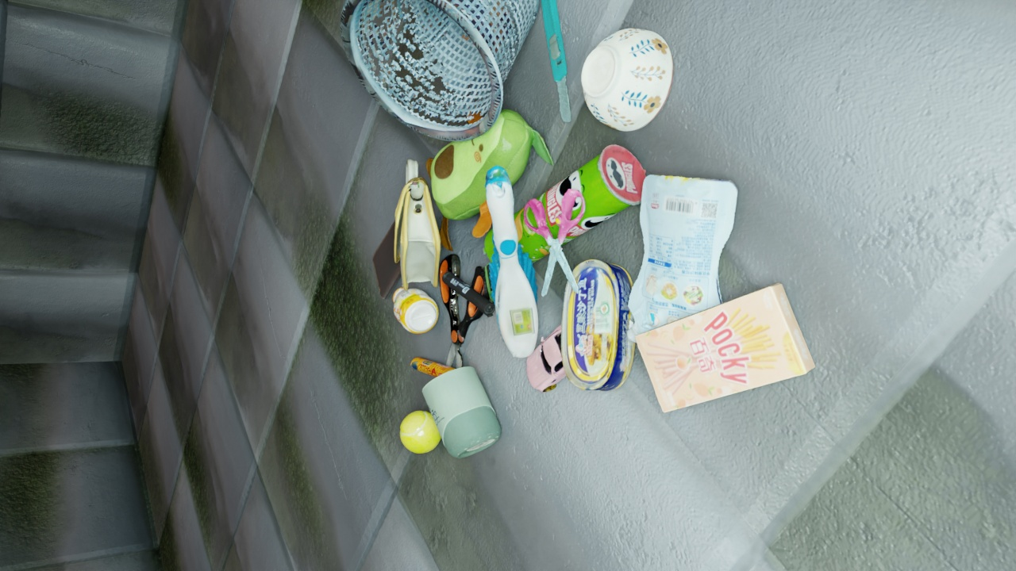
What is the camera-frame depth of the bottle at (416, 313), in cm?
116.6
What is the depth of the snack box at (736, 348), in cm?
70.2
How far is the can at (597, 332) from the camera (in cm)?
82.4
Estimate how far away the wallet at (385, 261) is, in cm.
126.9
